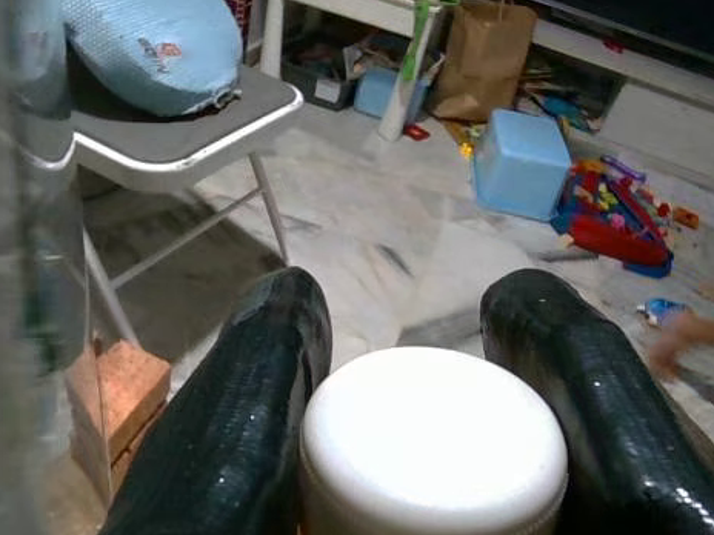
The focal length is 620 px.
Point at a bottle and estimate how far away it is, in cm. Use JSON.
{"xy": [431, 486], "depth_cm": 5.9}
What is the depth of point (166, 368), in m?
0.864
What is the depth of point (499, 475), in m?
0.061
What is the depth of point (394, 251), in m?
1.490
